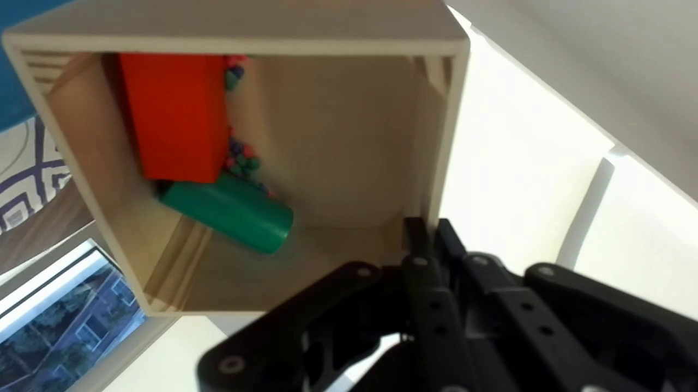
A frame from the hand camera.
Input: Estimate the distance from the camera to the red block seen at 175,116. Use millimetres.
Output: 168 mm.
Input: More than 1000 mm between the camera and the surface at 594,54? Write 1 for yes and 0 for no.
Output: 1
Input: What's the as-the-crow-flies distance from the green cylinder seen at 235,212 to the red block seen at 175,116, in millimetres?
Output: 57 mm.
Input: Check whether the distance from the camera to the green cylinder seen at 235,212 exceeds 470 mm. Write 1 for yes and 0 for no.
Output: 0
